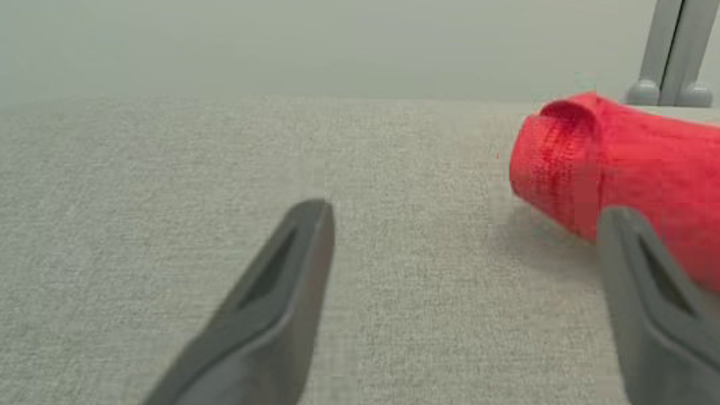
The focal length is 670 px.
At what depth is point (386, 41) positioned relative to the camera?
0.768 metres

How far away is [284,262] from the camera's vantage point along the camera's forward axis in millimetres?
94

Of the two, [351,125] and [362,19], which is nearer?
[351,125]

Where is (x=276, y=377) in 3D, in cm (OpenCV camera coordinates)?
(-1.0, 2.1, 8.3)

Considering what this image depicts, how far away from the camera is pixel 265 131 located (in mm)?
397

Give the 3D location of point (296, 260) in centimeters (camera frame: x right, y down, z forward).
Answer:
(-0.8, 0.8, 9.3)

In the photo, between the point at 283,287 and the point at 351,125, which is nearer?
the point at 283,287

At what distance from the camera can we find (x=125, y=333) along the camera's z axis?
25.9 centimetres

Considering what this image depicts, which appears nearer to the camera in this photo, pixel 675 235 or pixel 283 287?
pixel 283 287

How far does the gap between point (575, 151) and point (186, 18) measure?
0.600m

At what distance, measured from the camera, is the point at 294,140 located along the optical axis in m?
0.382

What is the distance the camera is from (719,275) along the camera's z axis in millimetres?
237

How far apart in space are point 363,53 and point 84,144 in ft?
1.451

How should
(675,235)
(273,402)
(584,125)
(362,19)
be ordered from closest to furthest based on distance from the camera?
(273,402)
(675,235)
(584,125)
(362,19)

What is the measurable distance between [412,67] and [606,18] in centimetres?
23.3

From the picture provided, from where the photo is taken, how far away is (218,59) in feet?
2.589

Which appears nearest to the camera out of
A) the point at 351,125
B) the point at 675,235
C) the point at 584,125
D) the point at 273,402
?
the point at 273,402

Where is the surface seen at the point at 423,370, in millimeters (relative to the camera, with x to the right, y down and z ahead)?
(23, 59, 236)

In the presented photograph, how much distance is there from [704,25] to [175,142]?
63.6 cm

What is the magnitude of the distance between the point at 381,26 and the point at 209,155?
17.27 inches

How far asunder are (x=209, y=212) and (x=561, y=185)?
16.1 centimetres

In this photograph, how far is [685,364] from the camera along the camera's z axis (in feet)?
0.243

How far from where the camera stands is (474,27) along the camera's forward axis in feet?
2.473
